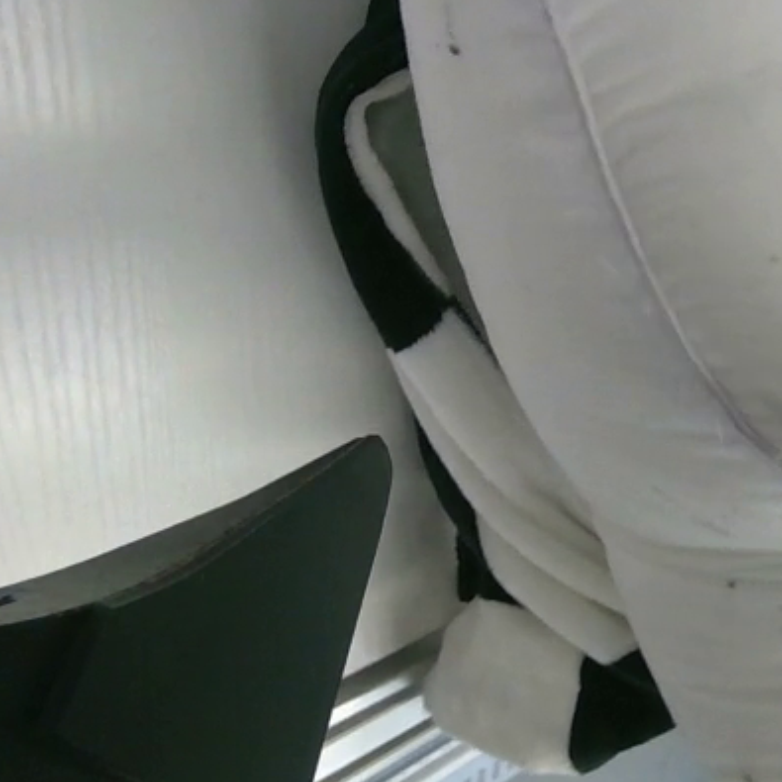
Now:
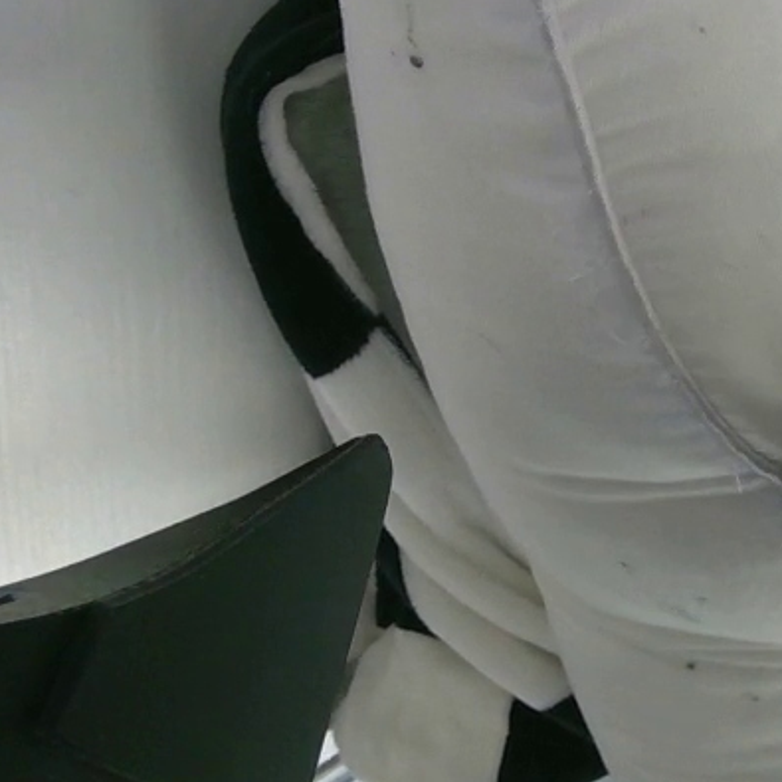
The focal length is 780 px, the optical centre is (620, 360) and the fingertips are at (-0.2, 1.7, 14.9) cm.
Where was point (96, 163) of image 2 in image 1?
[218, 172]
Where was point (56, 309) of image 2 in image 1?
[185, 297]
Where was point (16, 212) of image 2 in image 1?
[156, 215]
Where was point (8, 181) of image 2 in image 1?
[151, 188]
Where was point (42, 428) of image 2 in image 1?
[174, 398]
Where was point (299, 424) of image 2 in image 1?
[386, 391]
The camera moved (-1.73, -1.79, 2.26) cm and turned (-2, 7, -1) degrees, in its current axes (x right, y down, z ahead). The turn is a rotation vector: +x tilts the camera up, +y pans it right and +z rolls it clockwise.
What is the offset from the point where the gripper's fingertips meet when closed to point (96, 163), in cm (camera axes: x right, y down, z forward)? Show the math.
Match in image 1: (218, 172)
Lens distortion: small
With the camera's turn undone = (218, 172) rotated by (2, -7, 1) degrees = (88, 119)
Parallax in y = 119 - 163 = -44 px
Pixels from centre = 119 - 360 = -241 px
Depth = (focal length * move down - pixels from centre * move ahead) / parallax = (780 * (-1.79) - (-241) * 2.26) / (-44) = (-1396.2 - (-544.66)) / (-44) = -851.54 / (-44) = 19.4 cm
Right of the camera: about -13.3 cm
Down from the camera: about -5.0 cm
Offset = (right, down, depth) - fingertips = (-13.3, -5.0, 19.4) - (-0.2, 1.7, 14.9) = (-13.1, -6.7, 4.5) cm
If I closed now, would that point be between the fingertips? no
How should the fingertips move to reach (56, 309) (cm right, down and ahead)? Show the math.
Match in image 1: (185, 297)
Lens distortion: small
With the camera's turn undone = (185, 297) rotated by (2, -7, 1) degrees = (50, 254)
Parallax in y = 254 - 309 = -55 px
Pixels from centre = 254 - 360 = -106 px
Depth = (focal length * move down - pixels from centre * move ahead) / parallax = (780 * (-1.79) - (-106) * 2.26) / (-55) = (-1396.2 - (-239.56)) / (-55) = -1156.64 / (-55) = 21.0 cm
Right of the camera: about -15.4 cm
Down from the camera: about -1.4 cm
Offset = (right, down, depth) - fingertips = (-15.4, -1.4, 21.0) - (-0.2, 1.7, 14.9) = (-15.2, -3.1, 6.1) cm
If I closed now, would that point be between the fingertips? no
